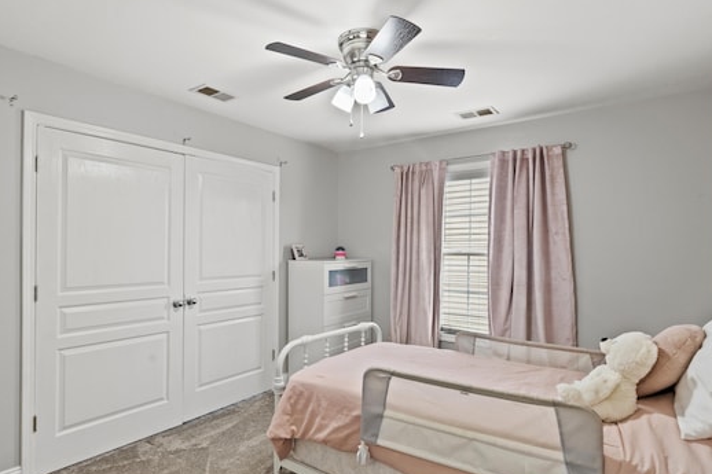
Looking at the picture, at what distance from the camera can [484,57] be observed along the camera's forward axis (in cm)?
241

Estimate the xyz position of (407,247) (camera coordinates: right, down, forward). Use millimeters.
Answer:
(499, 114, 3997)

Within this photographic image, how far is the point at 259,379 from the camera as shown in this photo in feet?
12.1

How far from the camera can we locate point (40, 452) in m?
2.32

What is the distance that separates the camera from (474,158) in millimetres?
3771

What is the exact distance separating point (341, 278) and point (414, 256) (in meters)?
0.73

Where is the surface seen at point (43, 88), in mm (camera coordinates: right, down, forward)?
(-1854, -874, 2437)

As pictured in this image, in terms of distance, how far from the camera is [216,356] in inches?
132

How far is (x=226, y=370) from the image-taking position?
11.2 ft

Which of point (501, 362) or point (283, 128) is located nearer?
point (501, 362)

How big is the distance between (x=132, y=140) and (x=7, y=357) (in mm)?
1530

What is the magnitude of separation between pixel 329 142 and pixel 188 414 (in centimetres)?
283

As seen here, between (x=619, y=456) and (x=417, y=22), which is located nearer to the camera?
(x=619, y=456)

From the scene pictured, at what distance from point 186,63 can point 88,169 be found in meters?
0.93

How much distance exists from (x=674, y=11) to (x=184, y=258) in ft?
10.7

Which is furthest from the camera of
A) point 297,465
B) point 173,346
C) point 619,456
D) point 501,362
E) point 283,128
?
point 283,128

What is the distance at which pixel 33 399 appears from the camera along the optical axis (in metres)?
2.32

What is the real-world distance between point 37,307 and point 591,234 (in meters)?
3.81

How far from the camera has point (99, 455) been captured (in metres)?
2.57

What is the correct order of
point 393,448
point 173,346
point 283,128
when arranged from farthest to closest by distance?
point 283,128
point 173,346
point 393,448

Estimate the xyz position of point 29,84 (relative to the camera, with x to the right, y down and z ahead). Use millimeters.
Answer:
(-1893, -879, 2384)

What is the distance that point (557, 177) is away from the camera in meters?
3.29

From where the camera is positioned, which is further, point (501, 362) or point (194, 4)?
point (501, 362)
